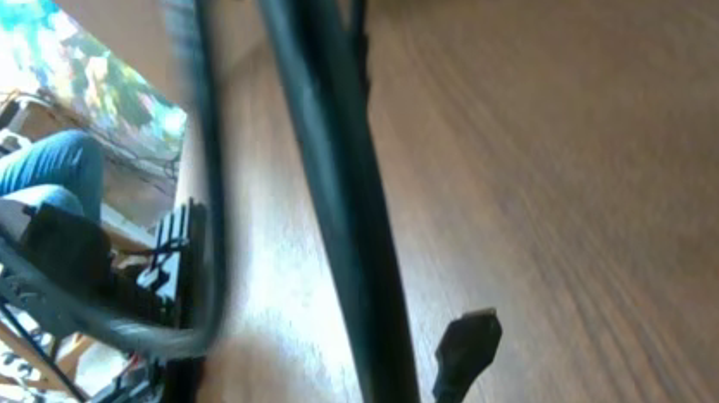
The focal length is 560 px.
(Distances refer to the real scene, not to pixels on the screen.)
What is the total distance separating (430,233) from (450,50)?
0.23 m

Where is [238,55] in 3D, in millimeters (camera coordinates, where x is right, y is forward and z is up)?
(-209, 1017, 254)

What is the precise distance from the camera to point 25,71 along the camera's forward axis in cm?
239.2

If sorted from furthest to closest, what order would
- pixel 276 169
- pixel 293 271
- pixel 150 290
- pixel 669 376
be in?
pixel 276 169, pixel 150 290, pixel 293 271, pixel 669 376

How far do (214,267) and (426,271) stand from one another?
0.29m

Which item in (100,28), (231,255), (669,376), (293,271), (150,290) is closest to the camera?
(669,376)

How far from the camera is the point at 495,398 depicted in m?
0.31

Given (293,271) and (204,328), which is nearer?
(293,271)

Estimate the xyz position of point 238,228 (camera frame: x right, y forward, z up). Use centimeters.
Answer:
(-13.1, 63.1, -3.0)

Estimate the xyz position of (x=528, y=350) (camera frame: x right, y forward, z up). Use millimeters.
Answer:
(98, 314, -87)

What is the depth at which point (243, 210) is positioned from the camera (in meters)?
0.65

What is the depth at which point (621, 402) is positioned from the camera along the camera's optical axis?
0.26 m

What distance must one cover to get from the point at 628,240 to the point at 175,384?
15.46 inches

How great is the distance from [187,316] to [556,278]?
14.75 inches

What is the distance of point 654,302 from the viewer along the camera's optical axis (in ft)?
0.93

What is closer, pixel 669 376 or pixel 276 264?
pixel 669 376

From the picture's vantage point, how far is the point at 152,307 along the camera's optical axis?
54.3cm

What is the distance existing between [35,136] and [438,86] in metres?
2.23

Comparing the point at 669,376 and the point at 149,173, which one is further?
the point at 149,173

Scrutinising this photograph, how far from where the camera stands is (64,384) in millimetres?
1979

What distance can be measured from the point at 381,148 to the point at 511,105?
0.14 metres

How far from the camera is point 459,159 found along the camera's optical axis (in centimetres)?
45.8

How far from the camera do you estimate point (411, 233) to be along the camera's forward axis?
0.44 meters
